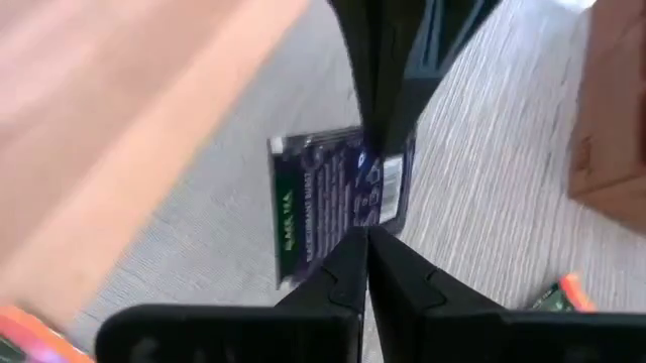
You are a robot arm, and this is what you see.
**Question:** How far away does pixel (x=444, y=198) sit from the point where this was shot? Roughly is fine.
**Answer:** 211mm

**Question:** What's the distance from my viewpoint to the dark purple square tea sachet at pixel (x=323, y=203)? Roughly is fine.
**Answer:** 125mm

**Question:** Estimate how far from the lens pixel (x=87, y=23) is. Roughly is fine.
**Answer:** 201mm

**Question:** Find the depth of pixel (x=52, y=296). Roughly is fine.
**Answer:** 150mm

**Question:** What's the camera depth reading for pixel (x=383, y=331)? Roughly is fine.
**Answer:** 85mm

**Question:** Depth of pixel (x=599, y=308) from the viewer? Roughly is fine.
**Answer:** 212mm

**Question:** What's the camera's distance to pixel (x=249, y=150)? Roughly is fine.
**Answer:** 196mm

